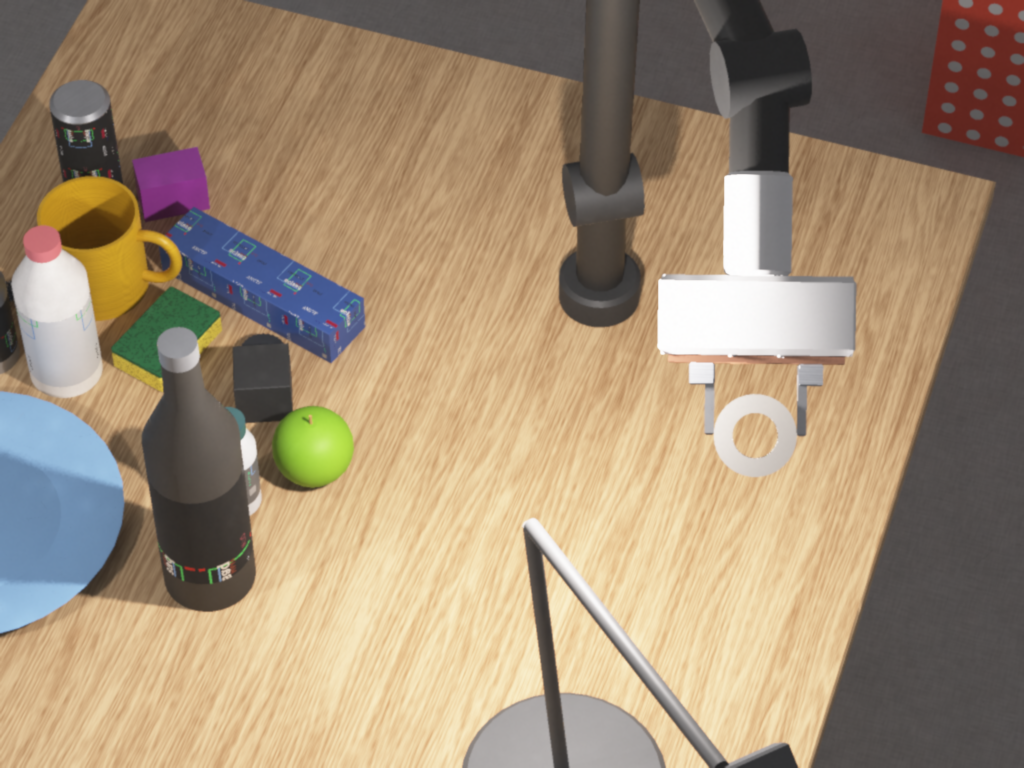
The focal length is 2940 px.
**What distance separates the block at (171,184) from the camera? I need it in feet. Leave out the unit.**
8.6

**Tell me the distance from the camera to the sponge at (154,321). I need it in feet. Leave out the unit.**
8.4

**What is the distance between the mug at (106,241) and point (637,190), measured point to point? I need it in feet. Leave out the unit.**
1.6

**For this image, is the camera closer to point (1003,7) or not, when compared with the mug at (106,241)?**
No

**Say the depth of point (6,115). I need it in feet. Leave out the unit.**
11.9

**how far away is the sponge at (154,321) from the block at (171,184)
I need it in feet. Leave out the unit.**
0.5

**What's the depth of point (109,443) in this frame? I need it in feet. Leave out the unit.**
8.2

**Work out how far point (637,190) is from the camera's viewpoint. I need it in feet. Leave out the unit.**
8.1

